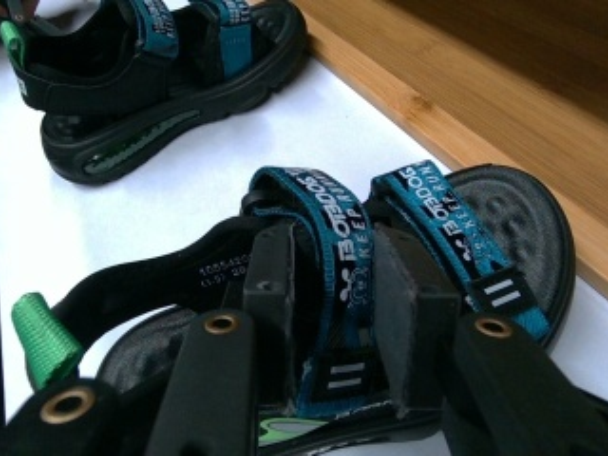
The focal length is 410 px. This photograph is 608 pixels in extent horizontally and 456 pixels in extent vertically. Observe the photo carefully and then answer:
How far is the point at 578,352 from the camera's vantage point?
157mm

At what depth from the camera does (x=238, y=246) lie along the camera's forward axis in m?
0.13

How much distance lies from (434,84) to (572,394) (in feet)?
0.74

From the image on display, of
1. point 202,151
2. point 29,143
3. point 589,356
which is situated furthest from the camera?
point 29,143

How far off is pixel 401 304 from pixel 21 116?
1.248 feet

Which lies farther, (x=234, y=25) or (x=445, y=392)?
(x=234, y=25)

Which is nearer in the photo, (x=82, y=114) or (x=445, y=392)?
(x=445, y=392)

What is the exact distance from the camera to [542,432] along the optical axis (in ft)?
0.16

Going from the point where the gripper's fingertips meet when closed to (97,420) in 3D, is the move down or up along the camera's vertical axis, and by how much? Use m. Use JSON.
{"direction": "down", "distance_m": 0.019}

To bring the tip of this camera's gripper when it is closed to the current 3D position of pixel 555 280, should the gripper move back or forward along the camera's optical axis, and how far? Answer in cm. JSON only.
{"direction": "forward", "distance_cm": 2.4}

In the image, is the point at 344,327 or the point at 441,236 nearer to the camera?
the point at 344,327

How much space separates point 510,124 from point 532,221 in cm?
8.6

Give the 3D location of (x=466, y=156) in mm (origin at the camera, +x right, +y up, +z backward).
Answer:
(81, 36, -208)

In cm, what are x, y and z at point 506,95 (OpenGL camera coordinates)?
(11.2, 7.3, -23.0)

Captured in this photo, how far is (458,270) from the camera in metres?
0.11

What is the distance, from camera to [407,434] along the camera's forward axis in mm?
121

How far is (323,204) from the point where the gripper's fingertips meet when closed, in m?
0.01

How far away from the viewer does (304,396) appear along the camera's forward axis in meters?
0.09

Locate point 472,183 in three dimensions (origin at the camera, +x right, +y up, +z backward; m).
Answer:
(0.069, 0.018, -0.171)

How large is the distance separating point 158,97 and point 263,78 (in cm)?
6.6

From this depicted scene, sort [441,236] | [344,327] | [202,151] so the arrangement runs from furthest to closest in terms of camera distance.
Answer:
[202,151] → [441,236] → [344,327]

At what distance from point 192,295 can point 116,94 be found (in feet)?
0.53

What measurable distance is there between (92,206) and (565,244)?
0.822 feet

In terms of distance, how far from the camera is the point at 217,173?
0.25 m

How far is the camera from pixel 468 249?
0.393 feet

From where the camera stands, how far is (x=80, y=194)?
26.4 centimetres

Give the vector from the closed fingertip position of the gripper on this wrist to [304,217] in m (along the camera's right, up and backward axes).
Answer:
(-0.005, 0.009, -0.004)
